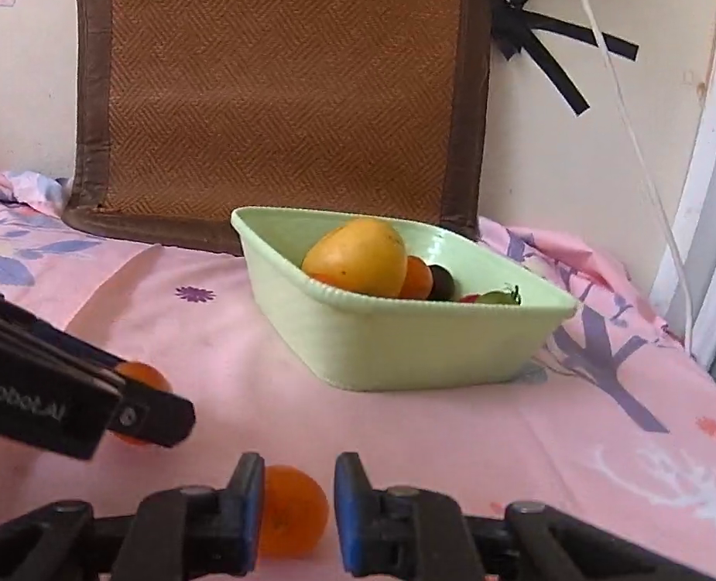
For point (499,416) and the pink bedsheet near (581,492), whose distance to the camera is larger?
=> point (499,416)
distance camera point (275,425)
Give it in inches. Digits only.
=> 9.4
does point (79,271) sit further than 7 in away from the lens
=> yes
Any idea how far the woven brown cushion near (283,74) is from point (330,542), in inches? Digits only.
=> 16.9
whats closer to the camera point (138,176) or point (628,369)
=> point (628,369)
